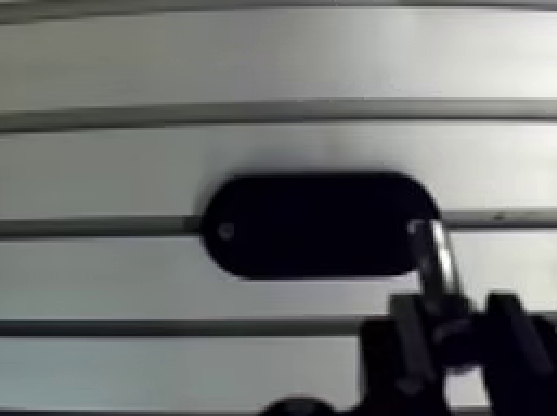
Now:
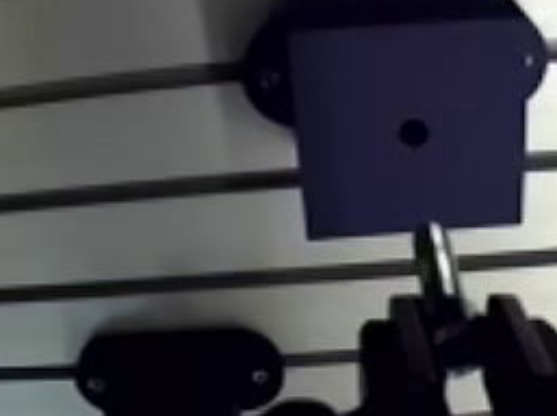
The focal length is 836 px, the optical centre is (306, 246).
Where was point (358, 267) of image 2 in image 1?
[530, 106]
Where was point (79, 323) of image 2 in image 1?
[213, 163]
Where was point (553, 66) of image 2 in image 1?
out of view
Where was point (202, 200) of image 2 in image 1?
[378, 13]
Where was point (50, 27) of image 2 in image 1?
out of view
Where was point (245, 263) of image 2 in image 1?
[412, 91]
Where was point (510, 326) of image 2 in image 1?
on the gripper
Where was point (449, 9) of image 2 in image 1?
out of view
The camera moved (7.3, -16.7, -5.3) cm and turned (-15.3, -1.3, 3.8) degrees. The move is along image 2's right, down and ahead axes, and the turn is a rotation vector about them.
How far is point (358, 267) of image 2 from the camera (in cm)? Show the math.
Same point in image 1: (530, 106)
Lens distortion: too large to triangulate
Depth by eye ≈ 37.9 cm
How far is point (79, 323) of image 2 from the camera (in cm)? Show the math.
Same point in image 1: (213, 163)
Lens distortion: too large to triangulate
Depth by eye ≈ 39.4 cm
